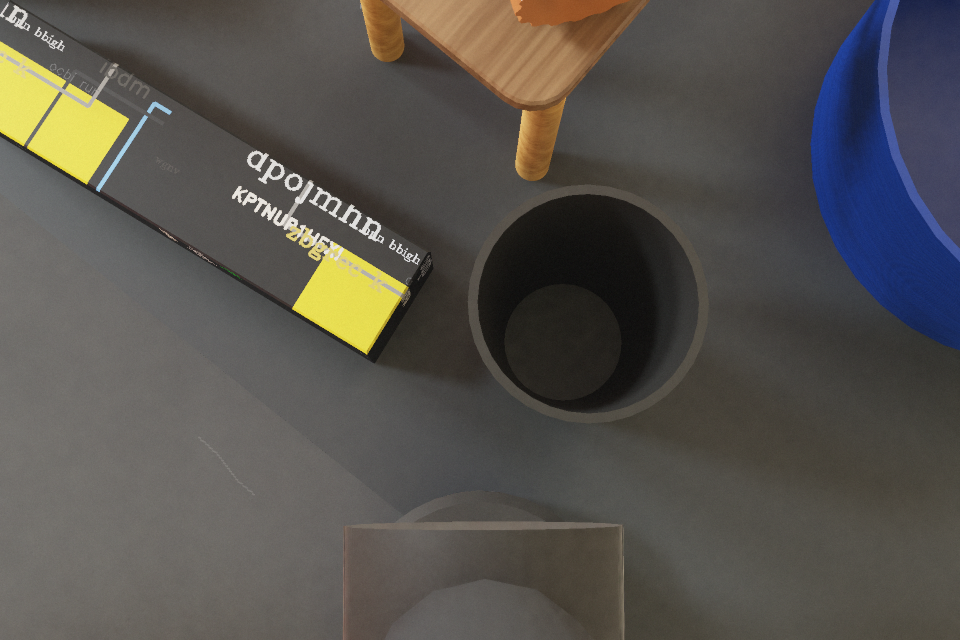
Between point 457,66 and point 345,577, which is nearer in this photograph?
point 345,577

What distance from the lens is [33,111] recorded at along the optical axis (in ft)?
1.583

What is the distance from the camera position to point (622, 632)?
336 mm

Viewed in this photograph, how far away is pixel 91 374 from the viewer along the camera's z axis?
510mm

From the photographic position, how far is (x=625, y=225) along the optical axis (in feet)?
1.389

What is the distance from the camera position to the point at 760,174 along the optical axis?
1.710 feet

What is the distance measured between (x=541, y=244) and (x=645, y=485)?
11.5 cm

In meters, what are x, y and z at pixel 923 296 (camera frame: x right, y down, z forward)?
(0.160, -0.008, 0.472)

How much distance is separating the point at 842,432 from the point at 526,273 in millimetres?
142

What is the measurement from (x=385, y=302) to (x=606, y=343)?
0.091m

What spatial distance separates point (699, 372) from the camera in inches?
20.12

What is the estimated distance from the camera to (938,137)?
51.9 centimetres

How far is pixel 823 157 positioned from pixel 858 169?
1.68 inches

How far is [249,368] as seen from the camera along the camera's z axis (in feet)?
1.673

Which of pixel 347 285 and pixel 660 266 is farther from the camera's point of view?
pixel 347 285

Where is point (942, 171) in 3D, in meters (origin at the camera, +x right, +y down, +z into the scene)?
(0.183, -0.059, 0.518)

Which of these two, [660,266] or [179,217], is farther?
[179,217]
